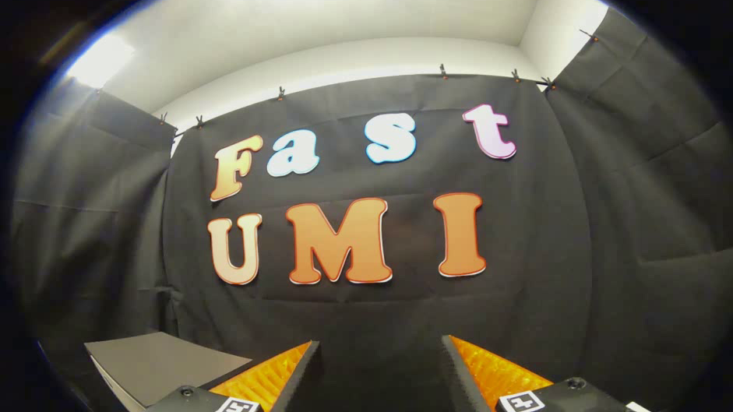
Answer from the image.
<question>The spot at (x=184, y=179) from the spot at (x=328, y=319), distance? [cm]</question>
<answer>114.2</answer>
<question>Less than 200 cm between the lens and the spot at (x=423, y=108)?</question>
<answer>yes</answer>
<question>Between the booth wall @ (x=375, y=317) and the spot at (x=425, y=356), what's the distance? [cm]
(Use "not visible" if it's out of view.)</question>
<answer>23.9</answer>
